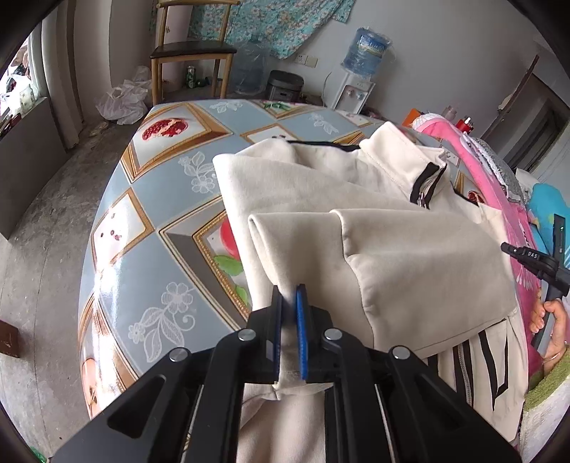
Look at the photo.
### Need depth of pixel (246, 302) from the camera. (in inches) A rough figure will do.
6in

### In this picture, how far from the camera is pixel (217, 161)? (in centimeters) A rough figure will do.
19cm

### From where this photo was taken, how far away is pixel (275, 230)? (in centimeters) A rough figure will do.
14cm

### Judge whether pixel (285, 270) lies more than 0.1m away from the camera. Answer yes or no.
yes

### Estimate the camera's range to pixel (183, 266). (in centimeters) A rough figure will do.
15cm

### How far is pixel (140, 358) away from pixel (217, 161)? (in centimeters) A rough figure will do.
18cm

